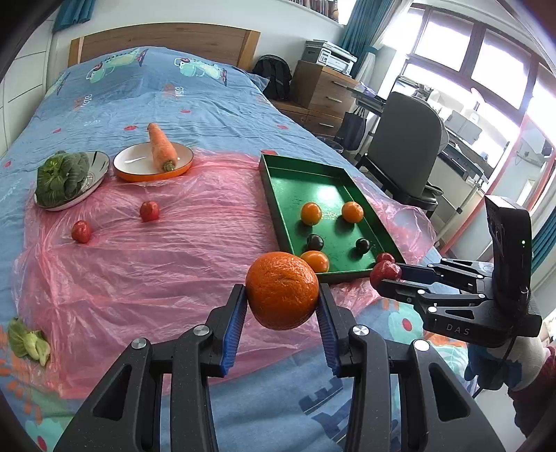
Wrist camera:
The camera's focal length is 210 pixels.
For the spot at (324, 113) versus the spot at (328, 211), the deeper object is the spot at (324, 113).
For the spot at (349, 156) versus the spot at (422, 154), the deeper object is the spot at (349, 156).
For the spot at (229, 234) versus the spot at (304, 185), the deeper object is the spot at (304, 185).
